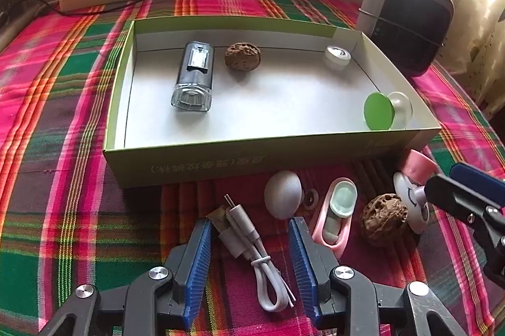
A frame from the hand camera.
Suppose this photo were printed on window glass so it reads correctly from indoors. Seen from indoors, is the white ball to the right or left of the walnut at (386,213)? Answer: Left.
If the walnut swapped spots with whatever lies at the centre of the frame, would the centre item head left or right? Answer: Right.
